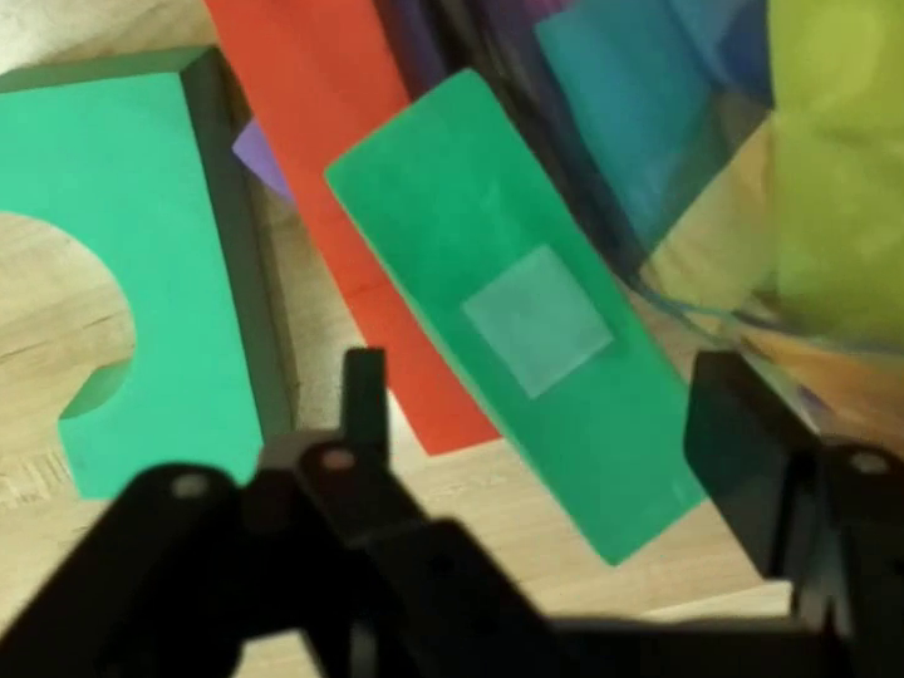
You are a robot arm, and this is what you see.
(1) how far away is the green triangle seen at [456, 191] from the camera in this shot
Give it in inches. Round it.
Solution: around 7 in
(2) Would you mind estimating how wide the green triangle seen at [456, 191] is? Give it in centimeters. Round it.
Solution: around 4 cm
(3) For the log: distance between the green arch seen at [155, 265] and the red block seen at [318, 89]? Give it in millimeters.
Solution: around 102 mm
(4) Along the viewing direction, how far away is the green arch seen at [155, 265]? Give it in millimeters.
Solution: around 294 mm
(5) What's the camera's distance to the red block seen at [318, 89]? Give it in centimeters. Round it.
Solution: around 22 cm
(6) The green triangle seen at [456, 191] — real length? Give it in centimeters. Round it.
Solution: around 10 cm
